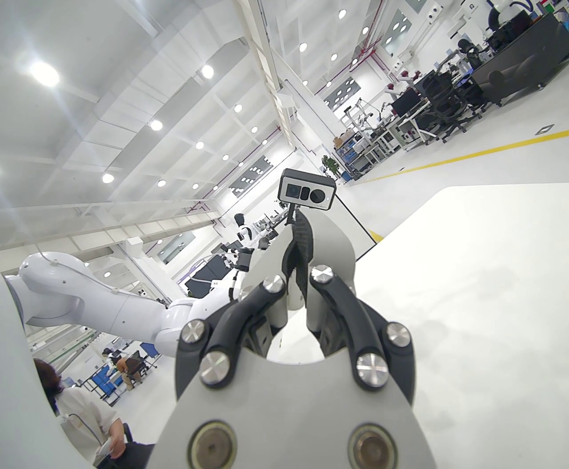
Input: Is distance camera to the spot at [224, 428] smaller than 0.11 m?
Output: yes
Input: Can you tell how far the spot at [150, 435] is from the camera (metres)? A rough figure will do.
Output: 2.40 m
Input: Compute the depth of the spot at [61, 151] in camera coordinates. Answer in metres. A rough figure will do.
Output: 2.90 m
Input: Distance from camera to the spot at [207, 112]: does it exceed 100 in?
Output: yes
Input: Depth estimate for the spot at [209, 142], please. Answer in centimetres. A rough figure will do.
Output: 537 cm
